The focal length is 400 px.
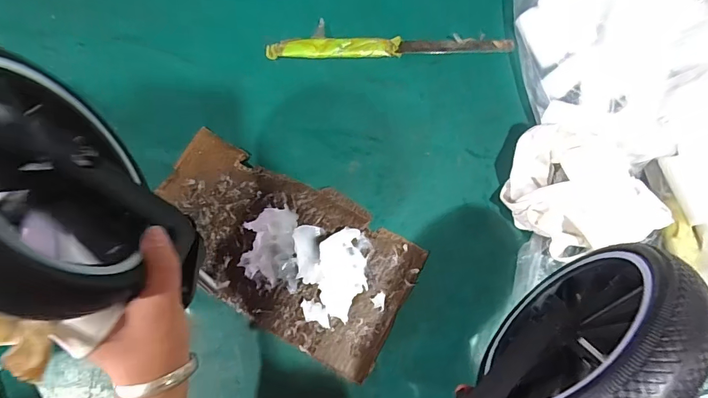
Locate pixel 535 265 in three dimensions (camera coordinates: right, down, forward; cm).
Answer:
(19.0, 7.0, 42.4)

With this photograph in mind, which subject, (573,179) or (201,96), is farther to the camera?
(201,96)

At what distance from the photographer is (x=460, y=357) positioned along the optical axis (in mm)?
419

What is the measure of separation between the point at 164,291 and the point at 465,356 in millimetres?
304

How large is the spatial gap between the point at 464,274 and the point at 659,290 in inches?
8.32

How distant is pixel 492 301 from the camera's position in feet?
1.397

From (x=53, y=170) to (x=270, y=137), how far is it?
0.825 feet

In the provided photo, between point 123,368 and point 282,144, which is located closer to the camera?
point 123,368

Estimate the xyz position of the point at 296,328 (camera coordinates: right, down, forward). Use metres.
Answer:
(-0.061, 0.136, 0.419)

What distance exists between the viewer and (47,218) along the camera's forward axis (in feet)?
0.769

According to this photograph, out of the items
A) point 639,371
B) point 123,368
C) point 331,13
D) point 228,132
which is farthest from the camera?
point 331,13

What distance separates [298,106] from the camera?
0.476 m

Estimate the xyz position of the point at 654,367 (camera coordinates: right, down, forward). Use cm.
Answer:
(15.7, 8.8, 21.2)

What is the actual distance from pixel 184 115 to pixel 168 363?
0.959 ft

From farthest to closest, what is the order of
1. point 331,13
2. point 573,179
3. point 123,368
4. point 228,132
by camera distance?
point 331,13 → point 228,132 → point 573,179 → point 123,368

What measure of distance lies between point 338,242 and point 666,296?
27.9 cm

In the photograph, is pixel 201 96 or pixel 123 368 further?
pixel 201 96

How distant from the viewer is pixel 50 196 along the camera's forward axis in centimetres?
23.5

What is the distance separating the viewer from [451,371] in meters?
0.417

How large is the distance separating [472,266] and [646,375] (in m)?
0.230

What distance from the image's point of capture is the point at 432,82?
0.487 m

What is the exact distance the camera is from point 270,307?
1.395 ft

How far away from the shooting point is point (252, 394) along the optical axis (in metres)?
0.410
